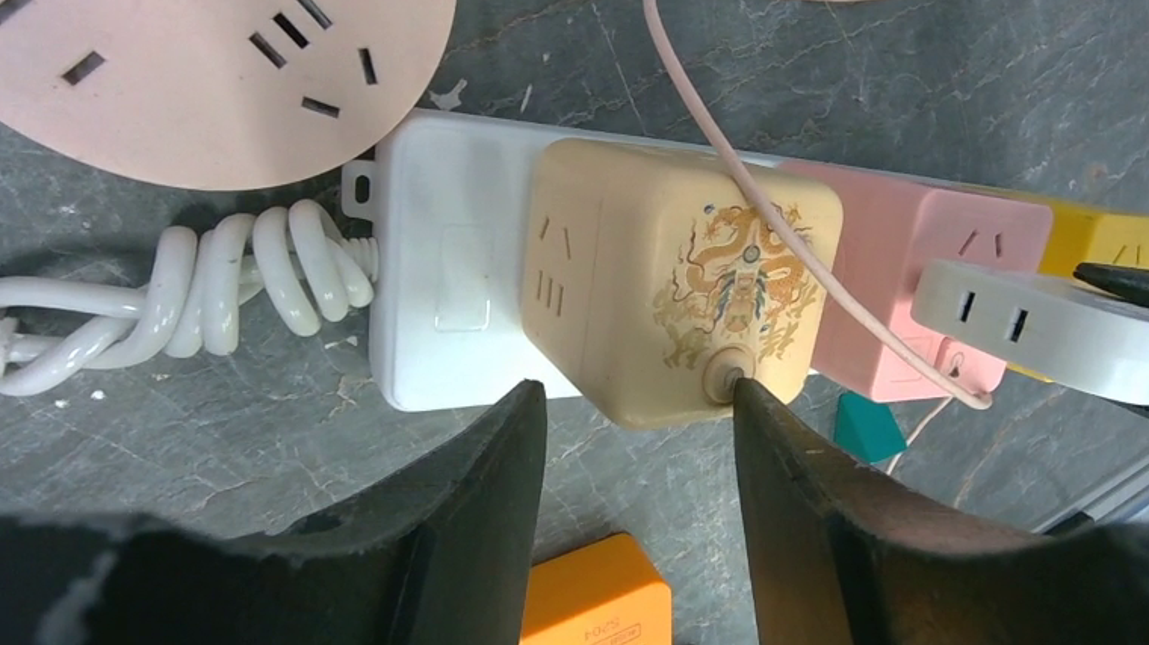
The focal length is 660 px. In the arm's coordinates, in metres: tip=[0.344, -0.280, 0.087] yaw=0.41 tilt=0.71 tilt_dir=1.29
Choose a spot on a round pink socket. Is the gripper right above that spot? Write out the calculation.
Round pink socket: pixel (209, 67)
Going straight down, the gripper lands at: (636, 393)
Error right in the picture ≈ -0.072 m
Error up in the picture ≈ 0.070 m
Picture right, in the arm's axes = (cos(yaw), sin(yaw)) = (cos(0.41), sin(0.41)) = (0.917, 0.399)
Picture up, in the arm's axes = (-sin(yaw), cos(yaw)) = (-0.399, 0.917)
Move = error right * picture right + error up * picture up = -0.072 * (0.917, 0.399) + 0.070 * (-0.399, 0.917) = (-0.094, 0.035) m
New position = tip + move = (0.344, -0.280) + (-0.094, 0.035) = (0.250, -0.245) m
Distance to move = sqrt((-0.094)^2 + 0.035^2) = 0.100 m
Lined up (within 0.02 m)? 0.100 >= 0.02, so no
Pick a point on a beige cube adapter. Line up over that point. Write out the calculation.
Beige cube adapter: pixel (673, 298)
Going straight down, the gripper lands at: (636, 393)
Error right in the picture ≈ 0.002 m
Error up in the picture ≈ 0.027 m
Picture right, in the arm's axes = (cos(yaw), sin(yaw)) = (cos(0.41), sin(0.41)) = (0.917, 0.399)
Picture up, in the arm's axes = (-sin(yaw), cos(yaw)) = (-0.399, 0.917)
Move = error right * picture right + error up * picture up = 0.002 * (0.917, 0.399) + 0.027 * (-0.399, 0.917) = (-0.009, 0.026) m
New position = tip + move = (0.344, -0.280) + (-0.009, 0.026) = (0.335, -0.254) m
Distance to move = sqrt((-0.009)^2 + 0.026^2) = 0.028 m
Lined up to begin with (within 0.02 m)? 0.028 >= 0.02, so no
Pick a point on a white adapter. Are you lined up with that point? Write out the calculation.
White adapter: pixel (1122, 351)
Going straight down, the gripper lands at: (636, 393)
Error right in the picture ≈ 0.083 m
Error up in the picture ≈ 0.014 m
Picture right, in the arm's axes = (cos(yaw), sin(yaw)) = (cos(0.41), sin(0.41)) = (0.917, 0.399)
Picture up, in the arm's axes = (-sin(yaw), cos(yaw)) = (-0.399, 0.917)
Move = error right * picture right + error up * picture up = 0.083 * (0.917, 0.399) + 0.014 * (-0.399, 0.917) = (0.071, 0.046) m
New position = tip + move = (0.344, -0.280) + (0.071, 0.046) = (0.415, -0.234) m
Distance to move = sqrt(0.071^2 + 0.046^2) = 0.085 m
Lined up (within 0.02 m)? 0.085 >= 0.02, so no
